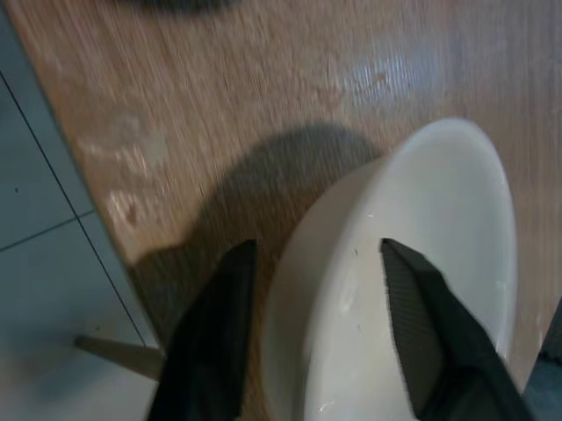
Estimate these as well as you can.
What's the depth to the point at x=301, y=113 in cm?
13.7cm

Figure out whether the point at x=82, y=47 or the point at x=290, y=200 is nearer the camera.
the point at x=82, y=47

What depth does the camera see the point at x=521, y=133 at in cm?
28.6cm

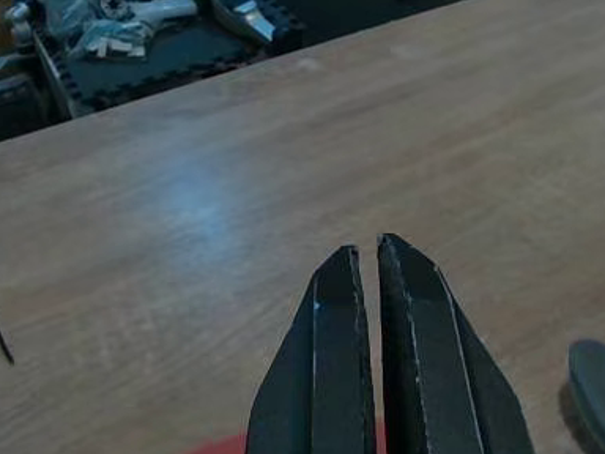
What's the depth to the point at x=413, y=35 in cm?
61.1cm

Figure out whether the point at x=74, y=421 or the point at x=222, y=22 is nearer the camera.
the point at x=74, y=421

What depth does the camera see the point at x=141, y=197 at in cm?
44.3cm

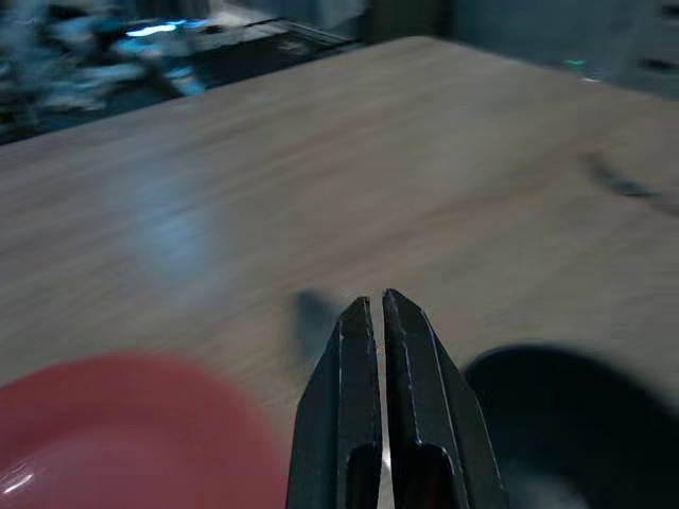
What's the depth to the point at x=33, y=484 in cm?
20.0cm

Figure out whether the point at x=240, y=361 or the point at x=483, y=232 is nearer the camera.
the point at x=240, y=361

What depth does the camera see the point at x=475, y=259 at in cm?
30.7cm

